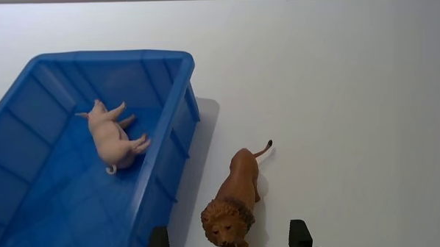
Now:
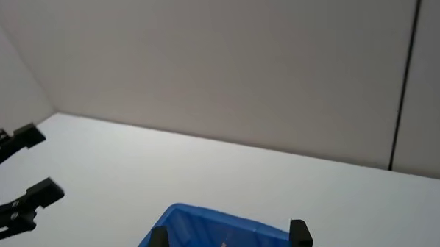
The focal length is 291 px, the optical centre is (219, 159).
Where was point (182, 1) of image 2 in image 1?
out of view
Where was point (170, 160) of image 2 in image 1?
[37, 33]
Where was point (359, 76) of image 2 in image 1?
out of view
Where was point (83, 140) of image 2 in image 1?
out of view
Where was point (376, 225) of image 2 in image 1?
[276, 47]
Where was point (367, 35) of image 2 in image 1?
out of view
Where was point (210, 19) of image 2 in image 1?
out of view
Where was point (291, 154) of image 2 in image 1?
out of view
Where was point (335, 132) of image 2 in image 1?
out of view
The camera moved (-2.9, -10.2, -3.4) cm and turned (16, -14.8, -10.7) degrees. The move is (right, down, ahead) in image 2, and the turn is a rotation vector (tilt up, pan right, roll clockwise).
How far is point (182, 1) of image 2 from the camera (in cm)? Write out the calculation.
Same point in image 1: out of view, so can't triangulate
Estimated depth ≈ 46.0 cm
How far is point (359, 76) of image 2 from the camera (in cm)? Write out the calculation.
Same point in image 1: out of view, so can't triangulate
Estimated depth ≈ 38.7 cm
